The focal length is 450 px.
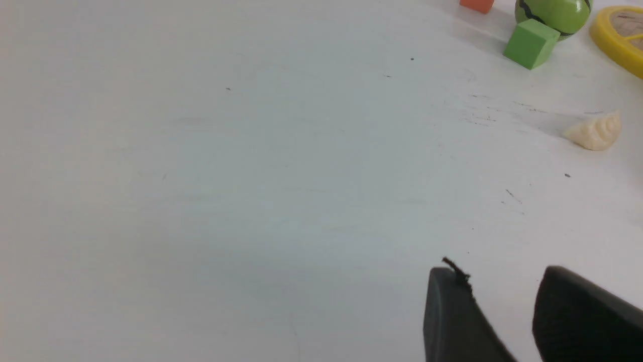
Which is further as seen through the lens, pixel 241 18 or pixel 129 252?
pixel 241 18

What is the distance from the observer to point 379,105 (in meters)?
0.376

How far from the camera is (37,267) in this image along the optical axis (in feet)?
0.729

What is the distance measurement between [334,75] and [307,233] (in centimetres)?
18.2

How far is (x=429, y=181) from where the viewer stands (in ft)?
1.042

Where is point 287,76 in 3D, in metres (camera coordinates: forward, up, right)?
(0.383, 0.093, -0.031)

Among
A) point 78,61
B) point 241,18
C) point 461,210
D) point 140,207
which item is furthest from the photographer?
point 241,18

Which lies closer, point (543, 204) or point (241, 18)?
point (543, 204)

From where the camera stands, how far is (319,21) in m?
0.468

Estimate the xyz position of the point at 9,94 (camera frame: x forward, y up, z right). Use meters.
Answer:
(0.309, 0.062, -0.214)

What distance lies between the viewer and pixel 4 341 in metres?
0.195

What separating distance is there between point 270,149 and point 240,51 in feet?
0.432

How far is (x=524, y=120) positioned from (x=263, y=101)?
8.87 inches

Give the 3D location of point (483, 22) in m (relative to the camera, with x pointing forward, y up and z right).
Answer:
(0.537, 0.193, 0.188)

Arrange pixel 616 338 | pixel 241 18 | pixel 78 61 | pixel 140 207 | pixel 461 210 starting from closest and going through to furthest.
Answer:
pixel 616 338 < pixel 140 207 < pixel 461 210 < pixel 78 61 < pixel 241 18

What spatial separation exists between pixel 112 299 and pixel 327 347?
10.5 cm

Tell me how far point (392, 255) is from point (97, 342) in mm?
157

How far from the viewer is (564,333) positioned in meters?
0.101

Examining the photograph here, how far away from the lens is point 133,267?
0.758ft

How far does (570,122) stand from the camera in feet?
1.339

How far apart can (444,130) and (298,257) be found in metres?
0.179

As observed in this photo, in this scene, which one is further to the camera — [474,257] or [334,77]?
[334,77]

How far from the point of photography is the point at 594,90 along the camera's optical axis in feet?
1.509
